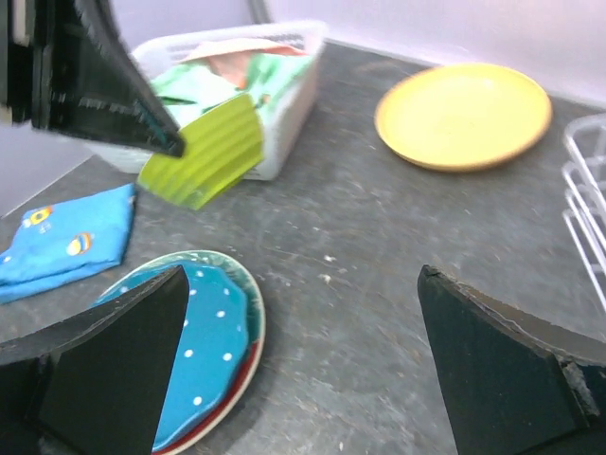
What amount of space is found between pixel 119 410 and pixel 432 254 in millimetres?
360

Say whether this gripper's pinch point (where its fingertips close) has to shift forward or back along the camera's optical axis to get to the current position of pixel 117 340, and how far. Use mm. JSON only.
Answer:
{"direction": "back", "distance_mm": 55}

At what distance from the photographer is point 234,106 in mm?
299

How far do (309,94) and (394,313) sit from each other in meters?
0.338

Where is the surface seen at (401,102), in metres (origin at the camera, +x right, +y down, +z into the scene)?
(0.133, -0.169, 0.554)

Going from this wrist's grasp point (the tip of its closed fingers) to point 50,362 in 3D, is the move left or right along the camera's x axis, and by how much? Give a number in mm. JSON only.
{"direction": "left", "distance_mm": 43}

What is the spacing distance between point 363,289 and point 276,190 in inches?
7.52

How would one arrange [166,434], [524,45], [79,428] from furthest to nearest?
[524,45] > [166,434] > [79,428]

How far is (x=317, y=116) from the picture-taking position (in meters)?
0.614

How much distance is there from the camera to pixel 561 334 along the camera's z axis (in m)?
0.085

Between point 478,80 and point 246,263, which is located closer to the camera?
point 246,263

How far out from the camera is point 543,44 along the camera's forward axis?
0.513 metres

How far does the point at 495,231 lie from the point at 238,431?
30.7 cm

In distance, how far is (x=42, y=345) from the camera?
0.077 meters

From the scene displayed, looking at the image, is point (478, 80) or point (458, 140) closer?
point (458, 140)

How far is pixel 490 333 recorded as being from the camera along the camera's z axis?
0.301 ft

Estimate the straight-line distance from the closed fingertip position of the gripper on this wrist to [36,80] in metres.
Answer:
0.201

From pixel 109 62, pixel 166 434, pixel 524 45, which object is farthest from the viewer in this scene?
pixel 524 45

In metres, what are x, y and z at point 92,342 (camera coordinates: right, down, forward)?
(-0.043, 0.024, 0.084)

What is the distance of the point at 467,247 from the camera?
404 mm

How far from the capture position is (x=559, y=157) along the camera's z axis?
44.7 centimetres

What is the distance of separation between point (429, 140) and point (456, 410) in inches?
17.40

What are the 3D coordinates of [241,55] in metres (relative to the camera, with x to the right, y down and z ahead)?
(-0.092, -0.259, 0.616)

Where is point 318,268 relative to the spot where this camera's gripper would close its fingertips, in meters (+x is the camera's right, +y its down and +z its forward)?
(0.017, 0.026, 0.286)

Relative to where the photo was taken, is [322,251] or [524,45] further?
[524,45]

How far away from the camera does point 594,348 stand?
7.5cm

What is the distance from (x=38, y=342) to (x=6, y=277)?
54.7 cm
